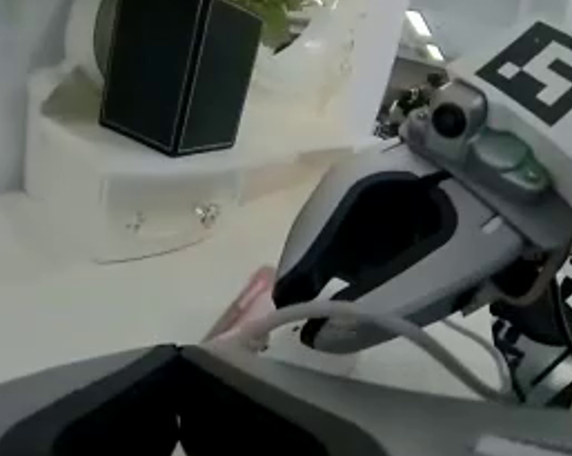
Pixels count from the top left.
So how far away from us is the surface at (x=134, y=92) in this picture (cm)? Roughly 21.9 centimetres.
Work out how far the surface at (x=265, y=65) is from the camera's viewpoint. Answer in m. Roughly 0.501 metres.
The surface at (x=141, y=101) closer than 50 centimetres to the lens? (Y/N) Y.
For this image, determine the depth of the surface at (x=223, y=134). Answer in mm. Roughly 275 millimetres.
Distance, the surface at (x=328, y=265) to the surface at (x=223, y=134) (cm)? Roughly 16.2 centimetres.
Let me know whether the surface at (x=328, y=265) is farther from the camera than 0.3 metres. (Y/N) N.
